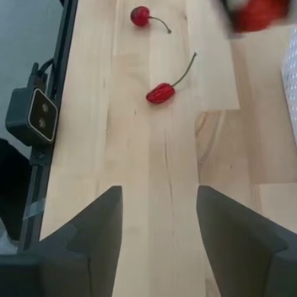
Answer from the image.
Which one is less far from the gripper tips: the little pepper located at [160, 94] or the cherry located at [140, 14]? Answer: the little pepper
